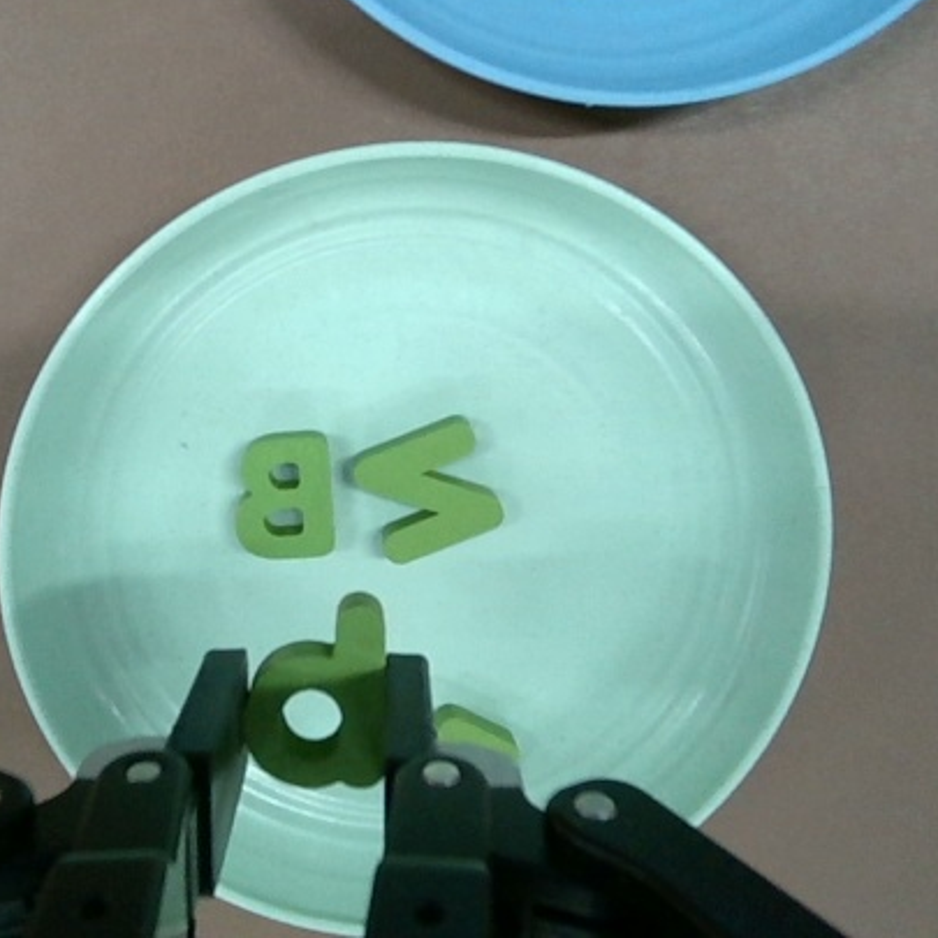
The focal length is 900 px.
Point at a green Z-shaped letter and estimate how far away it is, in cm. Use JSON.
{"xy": [459, 510], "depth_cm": 22.2}
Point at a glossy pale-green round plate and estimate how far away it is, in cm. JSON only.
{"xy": [367, 295], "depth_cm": 21.9}
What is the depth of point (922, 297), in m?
0.23
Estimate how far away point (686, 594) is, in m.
0.23
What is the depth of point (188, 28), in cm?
21.2
